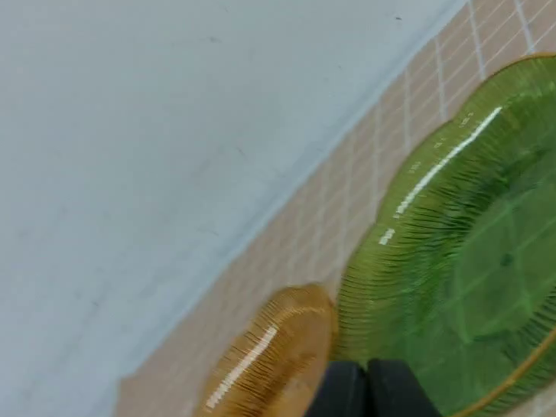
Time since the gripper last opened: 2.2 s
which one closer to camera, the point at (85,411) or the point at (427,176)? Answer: The point at (427,176).
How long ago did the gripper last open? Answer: 2.2 seconds ago
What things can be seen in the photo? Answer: A green glass plate, a smaller amber glass dish, a pale wall, a tan surface with light lines, and dark gripper tips.
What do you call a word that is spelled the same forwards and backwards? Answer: It is called a palindrome.
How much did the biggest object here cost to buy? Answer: Can't tell from the photo
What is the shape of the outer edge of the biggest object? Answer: Wavy and scalloped
